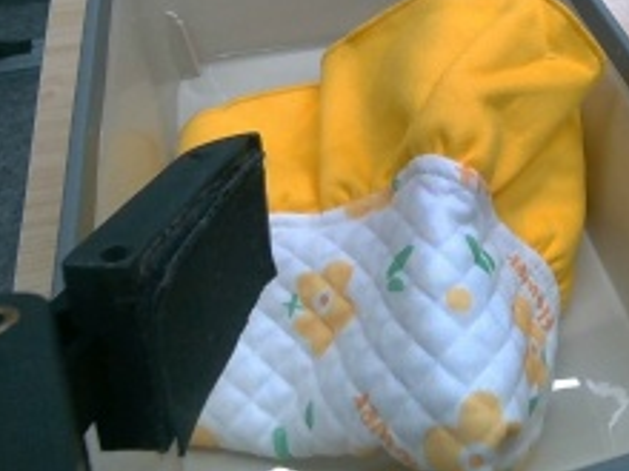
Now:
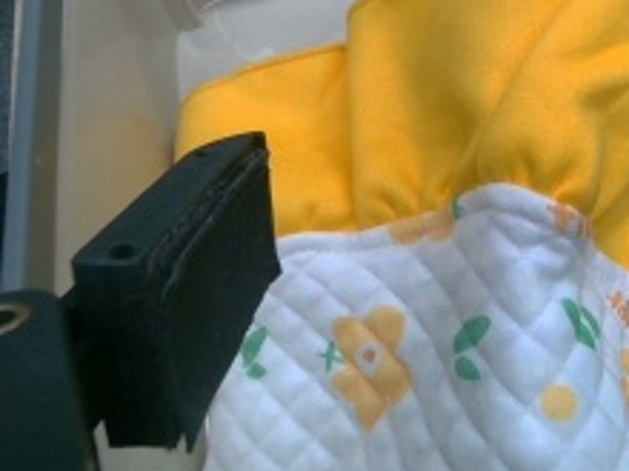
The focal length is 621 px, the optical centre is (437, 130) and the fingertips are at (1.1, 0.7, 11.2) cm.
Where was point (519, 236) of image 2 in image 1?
[436, 188]
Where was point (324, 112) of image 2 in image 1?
[298, 133]
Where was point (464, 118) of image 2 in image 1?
[403, 119]
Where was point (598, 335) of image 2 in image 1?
[494, 270]
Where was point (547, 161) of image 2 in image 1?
[456, 136]
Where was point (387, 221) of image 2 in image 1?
[343, 203]
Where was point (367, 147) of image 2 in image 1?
[331, 150]
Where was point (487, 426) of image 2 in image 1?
[408, 320]
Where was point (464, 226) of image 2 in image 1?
[400, 194]
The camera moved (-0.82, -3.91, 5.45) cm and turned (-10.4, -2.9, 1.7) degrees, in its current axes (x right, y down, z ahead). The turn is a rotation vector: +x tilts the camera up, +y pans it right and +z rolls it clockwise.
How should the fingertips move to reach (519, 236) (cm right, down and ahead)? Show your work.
Same point in image 1: (436, 188)
Lens distortion: small
With the camera's turn undone = (436, 188) rotated by (10.4, 2.9, -1.7) degrees = (468, 74)
Disparity in y = 74 − 236 = -162 px
Pixels from centre = 74 − 130 = -56 px
Depth = (focal length × move down − pixels from centre × move ahead) ÷ disparity = (621 × (-3.91) − (-56) × 5.45) ÷ (-162) = (-2428.11 − (-305.2)) ÷ (-162) = -2122.91 ÷ (-162) = 13.1 cm
Right of the camera = (x − centre x) × depth ÷ focal length = (519 − 437) × 13.1 ÷ 621 = 1.7 cm
Down from the camera = (y − centre y) × depth ÷ focal length = (236 − 130) × 13.1 ÷ 621 = 2.2 cm
From the fingertips = (right, down, depth) − fingertips = (1.7, 2.2, 13.1) − (1.1, 0.7, 11.2) = (0.6, 1.5, 1.9) cm
If I closed now, would that point be between the fingertips? no
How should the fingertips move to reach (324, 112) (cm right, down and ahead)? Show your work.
Same point in image 1: (298, 133)
Lens distortion: small
With the camera's turn undone = (298, 133) rotated by (10.4, 2.9, -1.7) degrees = (327, 23)
Disparity in y = 23 − 112 = -89 px
Pixels from centre = 23 − 130 = -107 px
Depth = (focal length × move down − pixels from centre × move ahead) ÷ disparity = (621 × (-3.91) − (-107) × 5.45) ÷ (-89) = (-2428.11 − (-583.15)) ÷ (-89) = -1844.96 ÷ (-89) = 20.7 cm
Right of the camera = (x − centre x) × depth ÷ focal length = (324 − 437) × 20.7 ÷ 621 = -3.8 cm
Down from the camera = (y − centre y) × depth ÷ focal length = (112 − 130) × 20.7 ÷ 621 = -0.6 cm
From the fingertips = (right, down, depth) − fingertips = (-3.8, -0.6, 20.7) − (1.1, 0.7, 11.2) = (-4.9, -1.3, 9.5) cm
If I closed now, would that point be between the fingertips? no
